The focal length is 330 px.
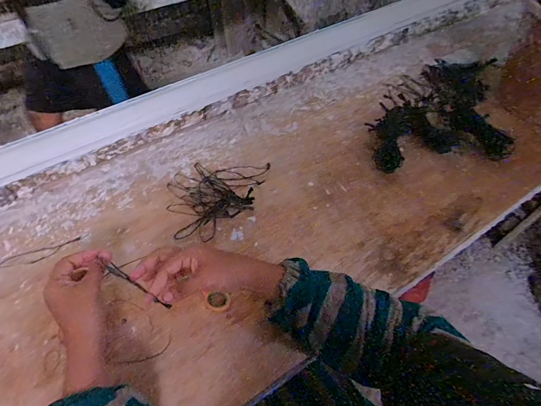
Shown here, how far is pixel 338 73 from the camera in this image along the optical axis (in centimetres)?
82.7

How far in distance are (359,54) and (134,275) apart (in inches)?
29.00

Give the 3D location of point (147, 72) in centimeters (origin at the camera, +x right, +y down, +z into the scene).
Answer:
(-90.2, -95.8, 236.0)

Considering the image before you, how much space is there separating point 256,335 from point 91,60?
0.98 meters

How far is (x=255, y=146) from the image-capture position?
0.68m

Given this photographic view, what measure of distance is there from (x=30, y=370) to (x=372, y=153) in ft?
2.08

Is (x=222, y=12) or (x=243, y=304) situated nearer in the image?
(x=243, y=304)

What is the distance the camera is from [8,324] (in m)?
0.43

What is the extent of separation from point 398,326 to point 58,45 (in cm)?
111.8

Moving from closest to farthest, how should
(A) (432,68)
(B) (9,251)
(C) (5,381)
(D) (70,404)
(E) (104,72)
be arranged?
(D) (70,404) → (C) (5,381) → (B) (9,251) → (A) (432,68) → (E) (104,72)

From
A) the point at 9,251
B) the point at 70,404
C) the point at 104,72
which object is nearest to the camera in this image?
the point at 70,404

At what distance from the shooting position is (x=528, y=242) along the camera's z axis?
1509mm

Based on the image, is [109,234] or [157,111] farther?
[157,111]

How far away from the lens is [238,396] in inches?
15.53

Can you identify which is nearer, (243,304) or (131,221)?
(243,304)

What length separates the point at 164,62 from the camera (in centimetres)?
240.9

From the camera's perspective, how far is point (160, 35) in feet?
7.63

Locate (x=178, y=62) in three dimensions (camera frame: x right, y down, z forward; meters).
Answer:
(-0.703, -1.061, 2.456)

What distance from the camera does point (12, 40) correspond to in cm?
108.5

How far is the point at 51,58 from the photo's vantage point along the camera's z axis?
37.24 inches

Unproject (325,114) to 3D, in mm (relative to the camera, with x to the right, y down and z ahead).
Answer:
(121, -198, 757)

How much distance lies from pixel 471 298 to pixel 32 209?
1489 millimetres

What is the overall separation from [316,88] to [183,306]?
577 mm
